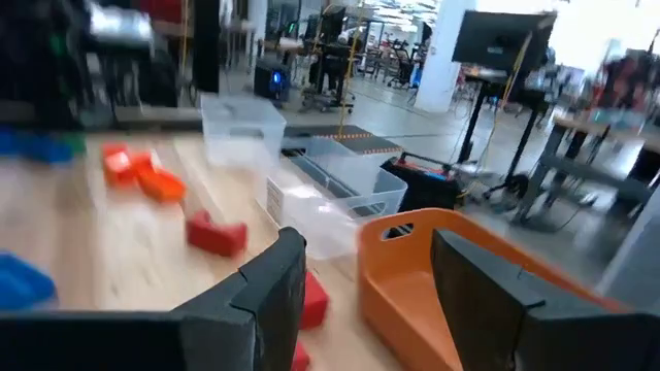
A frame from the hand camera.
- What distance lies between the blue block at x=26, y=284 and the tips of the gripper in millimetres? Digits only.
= 294
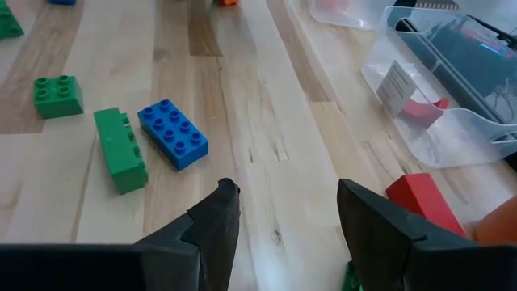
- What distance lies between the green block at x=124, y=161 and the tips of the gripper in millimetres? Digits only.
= 140
